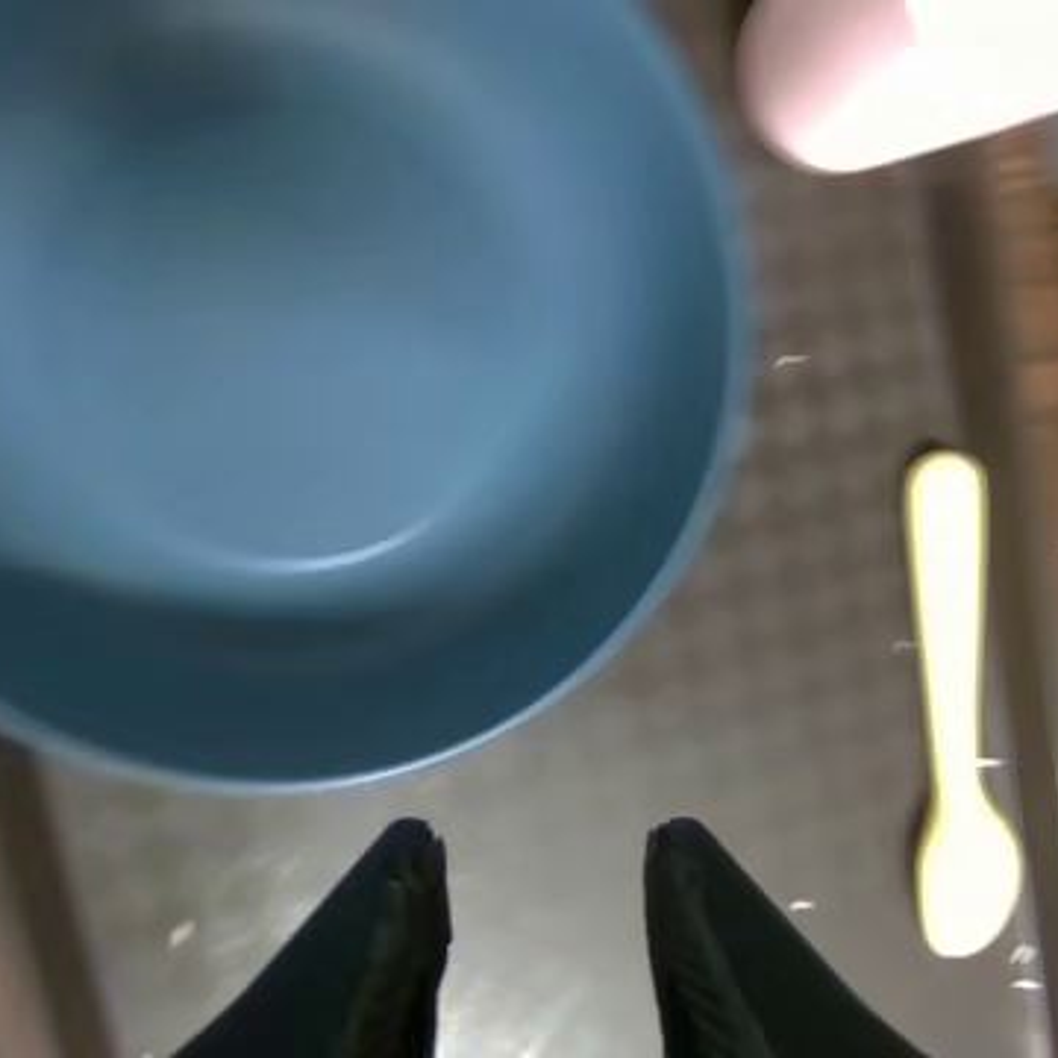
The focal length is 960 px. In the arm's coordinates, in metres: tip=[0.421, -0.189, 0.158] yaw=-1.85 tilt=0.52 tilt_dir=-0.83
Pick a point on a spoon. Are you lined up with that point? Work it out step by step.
Spoon: at (971, 865)
Spot straight below the gripper: (361, 649)
Offset right in the picture: about 0.190 m
Offset up in the picture: about -0.075 m
Picture right, in the arm's axes = (cos(yaw), sin(yaw)) = (cos(-1.85), sin(-1.85)) = (-0.276, -0.961)
Picture up, in the arm's axes = (-sin(yaw), cos(yaw)) = (0.961, -0.276)
Move = offset right * picture right + offset up * picture up = 0.190 * (-0.276, -0.961) + (-0.075) * (0.961, -0.276) = (-0.125, -0.162) m
Goal = tip + move = (0.421, -0.189) + (-0.125, -0.162) = (0.296, -0.351) m
Length of the move = sqrt((-0.125)^2 + (-0.162)^2) = 0.205 m
Lined up (within 0.02 m)? 0.205 >= 0.02, so no
